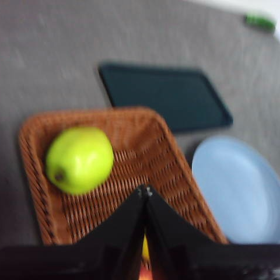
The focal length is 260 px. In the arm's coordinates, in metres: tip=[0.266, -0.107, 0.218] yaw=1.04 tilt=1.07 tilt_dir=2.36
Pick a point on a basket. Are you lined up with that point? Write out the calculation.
Basket: pixel (170, 158)
Where the gripper would land if it went straight down: (64, 276)
Offset right in the picture ≈ 0.108 m
Offset up in the picture ≈ 0.146 m
Picture right, in the arm's axes = (cos(yaw), sin(yaw)) = (cos(1.04), sin(1.04)) = (0.506, 0.862)
Picture up, in the arm's axes = (-sin(yaw), cos(yaw)) = (-0.862, 0.506)
Move = offset right · picture right + offset up · picture up = 0.108 · (0.506, 0.862) + 0.146 · (-0.862, 0.506) = (-0.071, 0.167) m
New position = tip + move = (0.266, -0.107) + (-0.071, 0.167) = (0.195, 0.060) m
Length of the move = √((-0.071)² + 0.167²) = 0.181 m
Lined up (within 0.02 m)? 0.181 ≥ 0.02, so no
